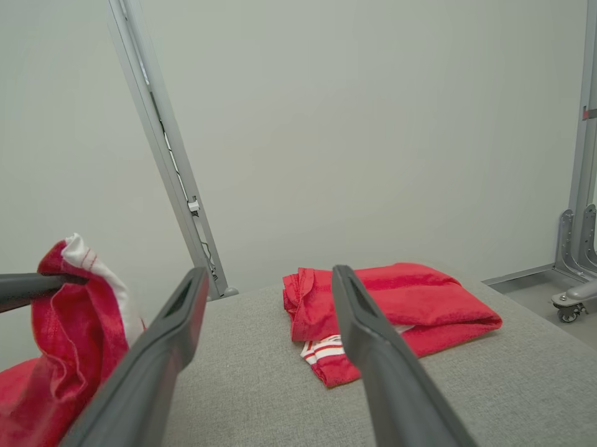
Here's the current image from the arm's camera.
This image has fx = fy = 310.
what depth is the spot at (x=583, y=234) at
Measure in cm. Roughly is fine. ~90 centimeters.
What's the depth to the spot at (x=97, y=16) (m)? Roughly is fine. ~0.63 meters.
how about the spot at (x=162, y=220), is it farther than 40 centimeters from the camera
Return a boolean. True
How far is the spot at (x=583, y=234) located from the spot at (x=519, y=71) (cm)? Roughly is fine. ~48 centimeters.
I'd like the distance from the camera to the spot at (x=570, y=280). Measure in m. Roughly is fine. ~0.93 meters.
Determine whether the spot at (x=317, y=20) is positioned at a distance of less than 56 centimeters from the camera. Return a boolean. False
